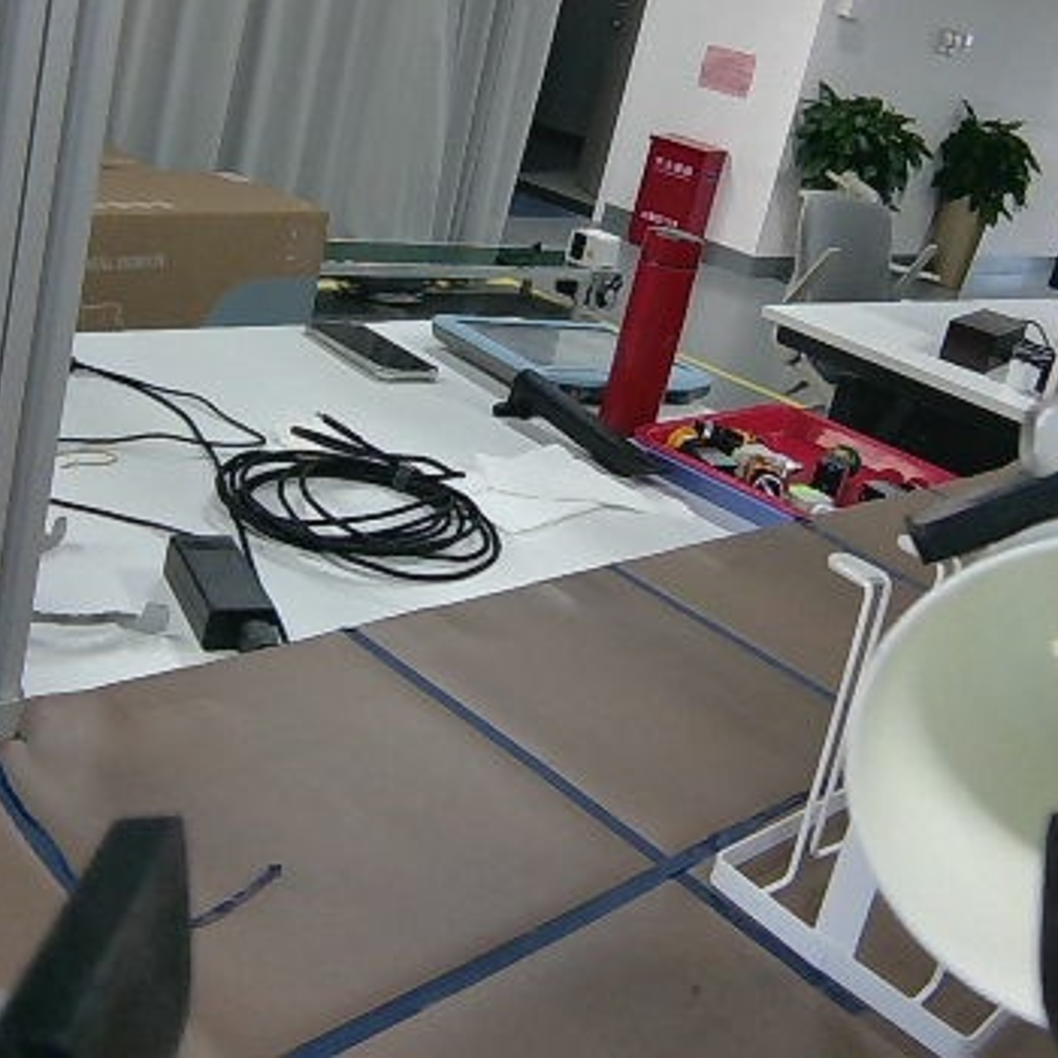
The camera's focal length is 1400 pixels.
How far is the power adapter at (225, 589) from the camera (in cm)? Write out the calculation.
True size ≈ 5.1 cm
Edge pixels: (186, 612), (255, 573)
Apparent size = √((255 − 186)² + (612 − 573)²) = 79 px
Depth = focal length × true size / apparent size = 1400 × 5.1 / 79 = 90.4 cm
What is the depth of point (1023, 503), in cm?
25.8
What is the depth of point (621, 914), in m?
0.612
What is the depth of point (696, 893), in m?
0.639
